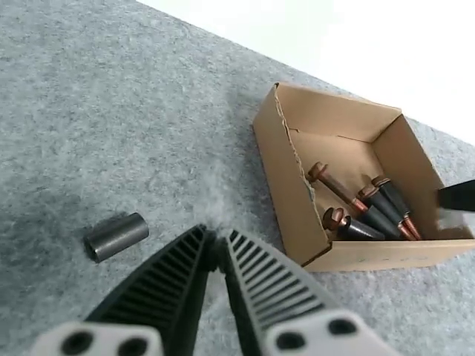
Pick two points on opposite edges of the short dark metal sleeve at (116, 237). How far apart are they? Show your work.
Actual size: about 1.7 cm
Edges: (110, 224), (122, 249)
Apparent size = sqrt((122 - 110)^2 + (249 - 224)^2) = 28 px
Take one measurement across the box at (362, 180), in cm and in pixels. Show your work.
Actual size: about 15.6 cm
Edges: (341, 96), (385, 268)
Apparent size = sqrt((385 - 341)^2 + (268 - 96)^2) = 178 px
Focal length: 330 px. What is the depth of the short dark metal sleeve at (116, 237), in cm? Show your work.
Depth = focal length * actual size / apparent size = 330 * 1.7 / 28 = 20.0 cm
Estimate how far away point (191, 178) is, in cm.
26.0
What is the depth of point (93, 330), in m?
0.07
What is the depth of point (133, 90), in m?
0.29
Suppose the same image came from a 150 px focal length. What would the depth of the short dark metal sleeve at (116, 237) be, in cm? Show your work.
Depth = focal length * actual size / apparent size = 150 * 1.7 / 28 = 9.1 cm
